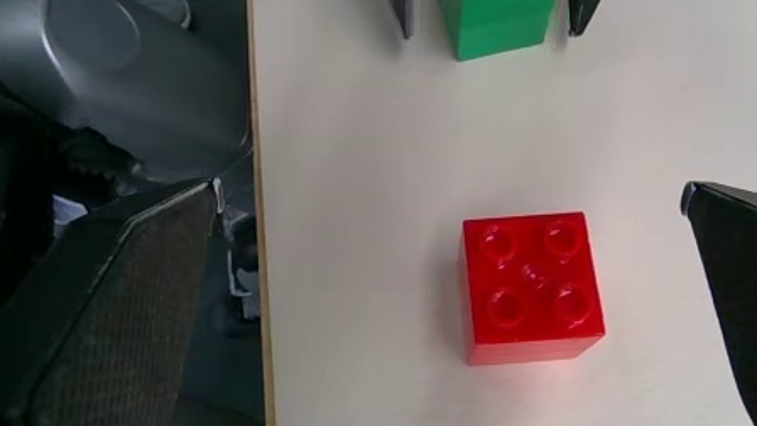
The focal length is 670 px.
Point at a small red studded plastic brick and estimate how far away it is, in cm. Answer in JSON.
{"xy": [533, 288], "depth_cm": 15.7}
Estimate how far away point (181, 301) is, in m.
0.086
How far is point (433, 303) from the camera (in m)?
0.191
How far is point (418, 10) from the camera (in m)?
0.237
